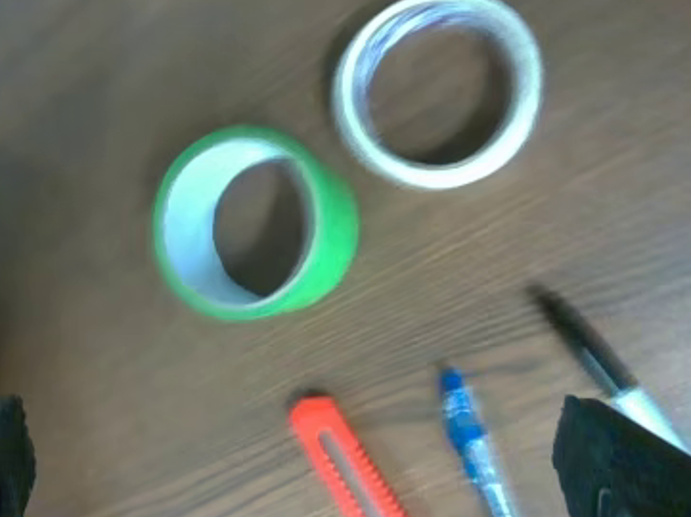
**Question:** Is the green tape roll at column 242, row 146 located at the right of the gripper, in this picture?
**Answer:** no

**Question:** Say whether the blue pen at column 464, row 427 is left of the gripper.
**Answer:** no

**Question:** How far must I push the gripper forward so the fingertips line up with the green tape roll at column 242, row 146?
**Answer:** 21.1 centimeters

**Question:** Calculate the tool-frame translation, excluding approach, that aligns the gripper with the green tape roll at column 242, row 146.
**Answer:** left 2.9 centimeters and down 3.0 centimeters

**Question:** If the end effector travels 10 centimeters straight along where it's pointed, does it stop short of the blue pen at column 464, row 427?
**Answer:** yes

